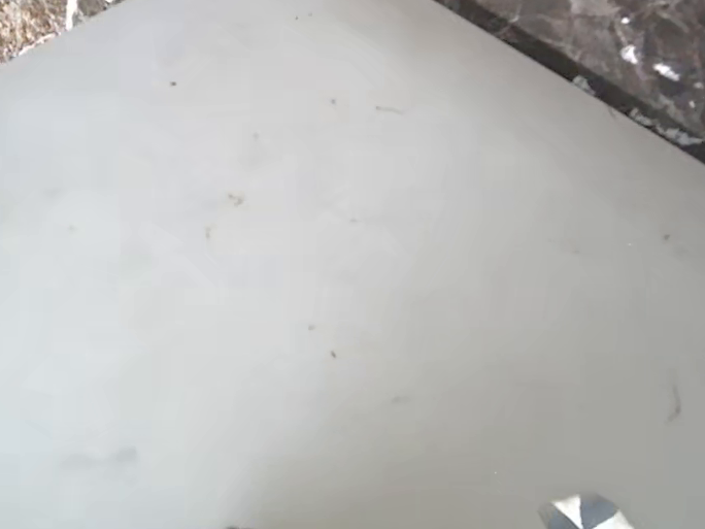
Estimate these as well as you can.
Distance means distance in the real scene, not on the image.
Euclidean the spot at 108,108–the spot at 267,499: 9.1 centimeters
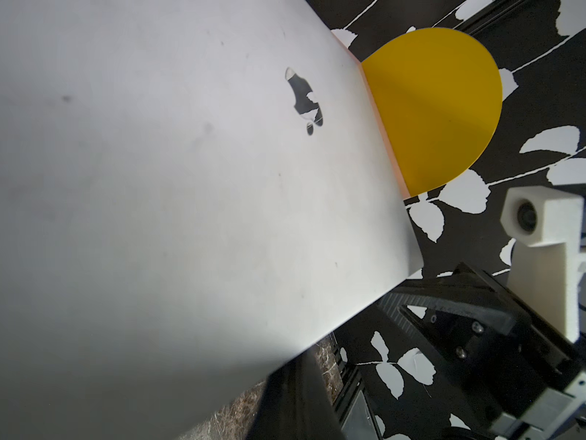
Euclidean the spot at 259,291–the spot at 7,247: 5.0 centimeters
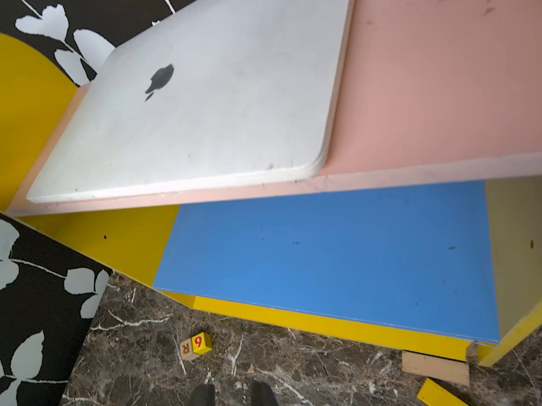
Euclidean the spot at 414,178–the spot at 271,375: 46.4 centimeters
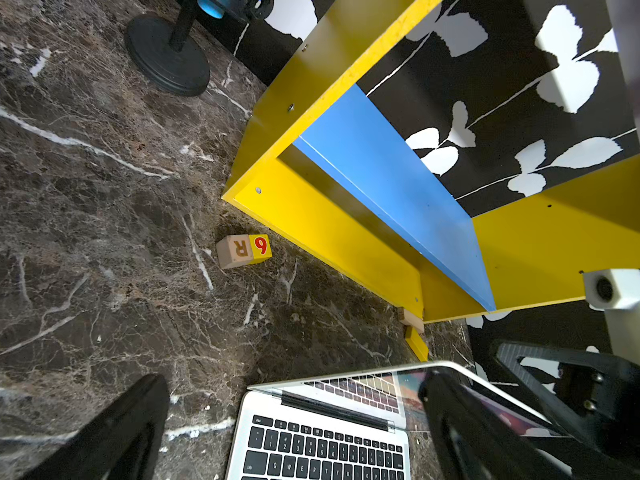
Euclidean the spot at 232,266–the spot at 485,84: 53.7 centimeters
